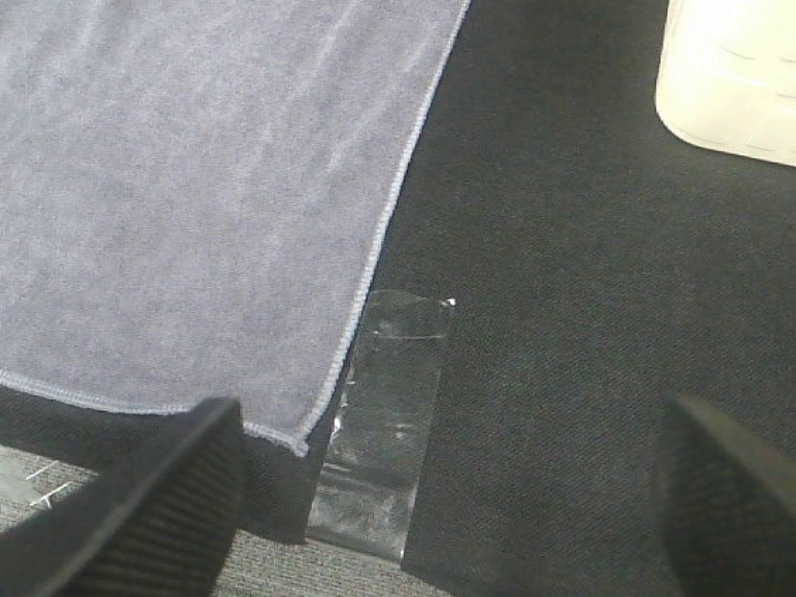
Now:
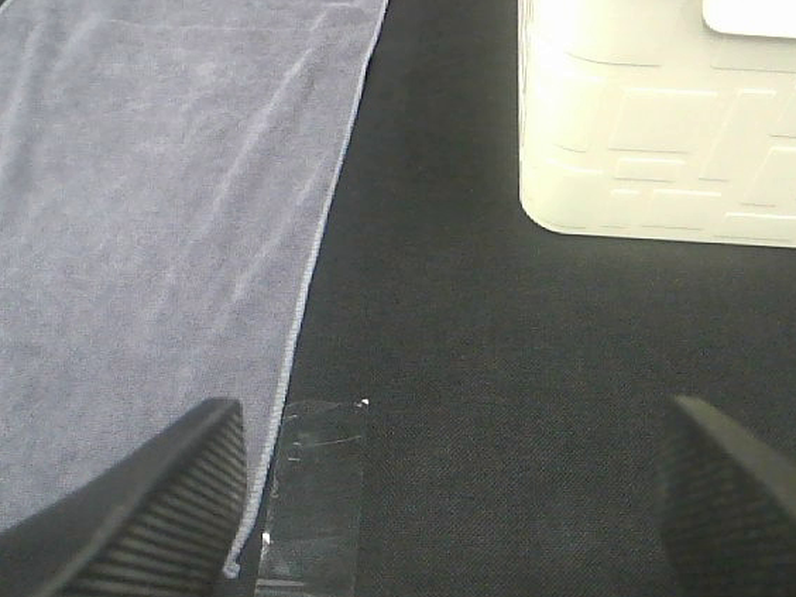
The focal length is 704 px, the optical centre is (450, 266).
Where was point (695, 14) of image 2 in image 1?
out of view
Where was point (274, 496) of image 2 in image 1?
[349, 382]
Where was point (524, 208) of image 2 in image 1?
[658, 110]
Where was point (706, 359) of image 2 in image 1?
out of view
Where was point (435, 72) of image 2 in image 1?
out of view
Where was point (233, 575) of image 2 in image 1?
[302, 454]
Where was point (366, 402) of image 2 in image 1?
[452, 302]
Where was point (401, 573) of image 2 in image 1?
[466, 483]
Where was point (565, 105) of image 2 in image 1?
out of view
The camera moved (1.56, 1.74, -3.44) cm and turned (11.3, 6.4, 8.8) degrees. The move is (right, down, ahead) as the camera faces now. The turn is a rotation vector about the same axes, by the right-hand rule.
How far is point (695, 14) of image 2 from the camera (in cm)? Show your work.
In image 1: out of view, so can't triangulate
Depth ≈ 32.6 cm
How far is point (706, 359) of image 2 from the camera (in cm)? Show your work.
In image 1: out of view, so can't triangulate
Depth ≈ 41.0 cm
